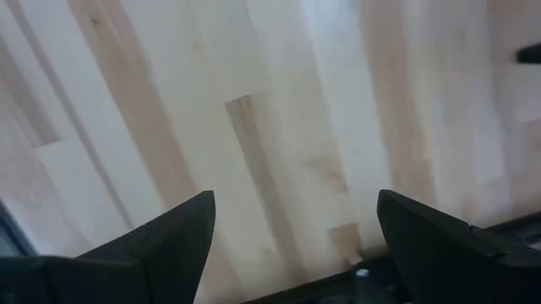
From this vantage point, how far off is point (204, 154) in centimeters?
Answer:
roughly 25.6 centimetres
Of the two, point (256, 256) and point (69, 95), which one is farther back?
Answer:
point (256, 256)
Find the depth of point (468, 213). Answer in centimeters.
Answer:
roughly 29.1 centimetres
need distance point (264, 173) to point (256, 256)
Answer in centimeters.
Answer:
roughly 9.4 centimetres
Tell me the distance from the viewpoint to point (334, 230). Answer in centimeters.
Answer:
roughly 28.7 centimetres
